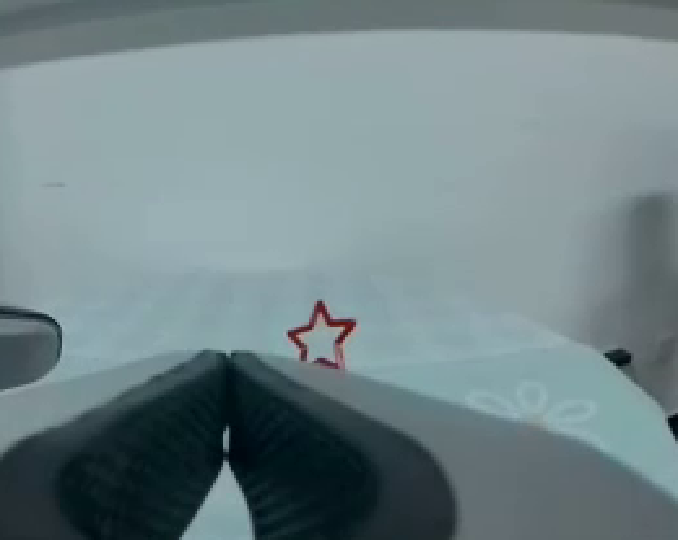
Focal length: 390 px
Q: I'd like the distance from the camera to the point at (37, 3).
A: 62 centimetres or so.
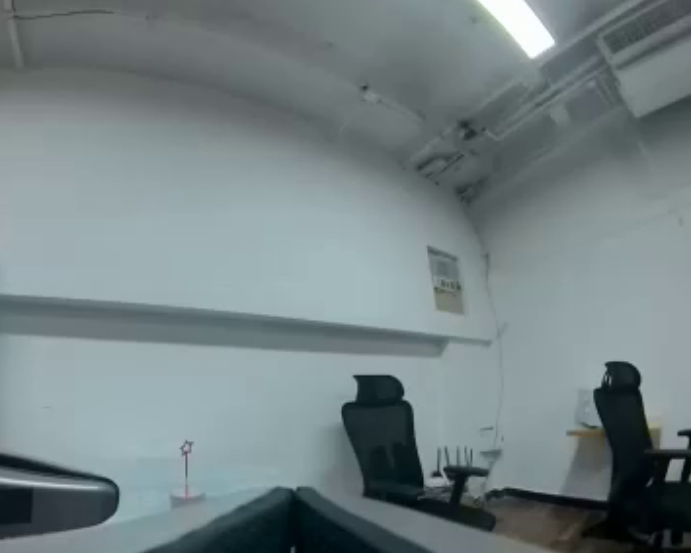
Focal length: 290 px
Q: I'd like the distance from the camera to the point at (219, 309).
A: 134 centimetres or so.
